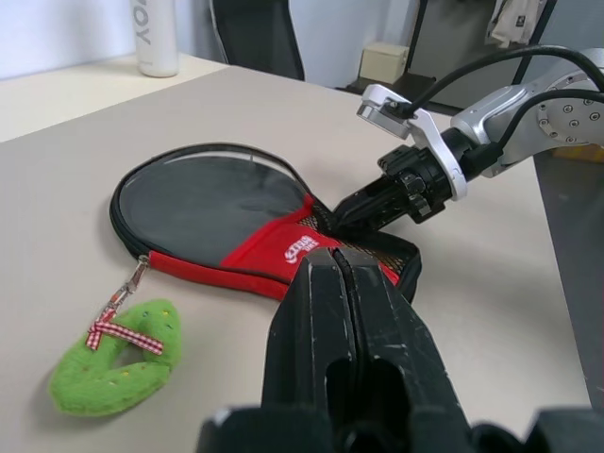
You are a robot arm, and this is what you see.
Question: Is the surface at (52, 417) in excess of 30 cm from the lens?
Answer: no

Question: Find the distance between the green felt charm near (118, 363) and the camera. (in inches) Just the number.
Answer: 7.9

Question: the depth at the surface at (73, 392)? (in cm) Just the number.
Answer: 18.3

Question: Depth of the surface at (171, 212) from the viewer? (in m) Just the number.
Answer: 0.318

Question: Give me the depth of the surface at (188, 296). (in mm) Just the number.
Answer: 250

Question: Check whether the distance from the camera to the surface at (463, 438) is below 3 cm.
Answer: no

